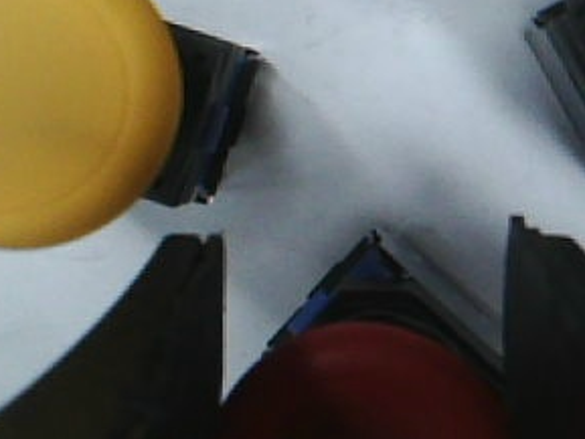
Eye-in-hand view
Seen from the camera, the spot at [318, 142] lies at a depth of nineteen centimetres.
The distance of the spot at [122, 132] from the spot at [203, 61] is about four centimetres.
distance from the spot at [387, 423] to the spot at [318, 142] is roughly nine centimetres
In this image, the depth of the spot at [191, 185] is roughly sixteen centimetres.
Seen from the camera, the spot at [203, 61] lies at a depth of sixteen centimetres.
